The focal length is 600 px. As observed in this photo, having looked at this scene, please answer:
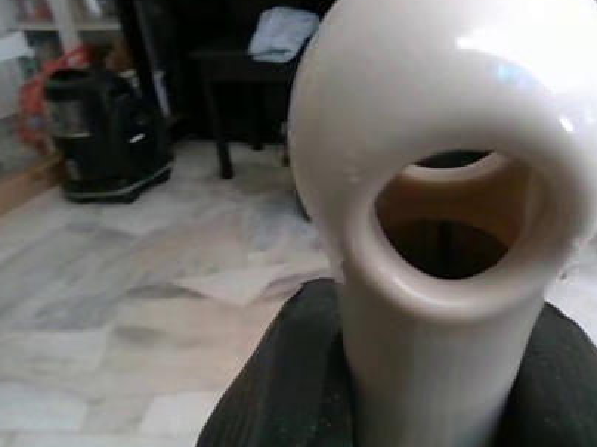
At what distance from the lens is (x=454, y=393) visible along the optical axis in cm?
6.2

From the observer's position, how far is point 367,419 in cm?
7.0

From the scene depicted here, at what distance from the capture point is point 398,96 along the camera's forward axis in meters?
0.064

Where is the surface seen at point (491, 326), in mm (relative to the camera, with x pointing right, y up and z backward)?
(19, -10, -58)

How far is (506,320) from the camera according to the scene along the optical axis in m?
0.058

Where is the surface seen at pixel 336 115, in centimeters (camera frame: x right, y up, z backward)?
(0.4, 1.2, -6.8)

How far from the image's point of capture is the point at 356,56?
6.7cm

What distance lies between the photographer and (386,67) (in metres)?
0.065

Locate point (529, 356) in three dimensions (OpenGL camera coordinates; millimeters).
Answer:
(29, -17, -73)

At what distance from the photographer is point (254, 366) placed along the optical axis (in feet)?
0.247

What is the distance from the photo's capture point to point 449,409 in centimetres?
6.4

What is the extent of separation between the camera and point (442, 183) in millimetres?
64
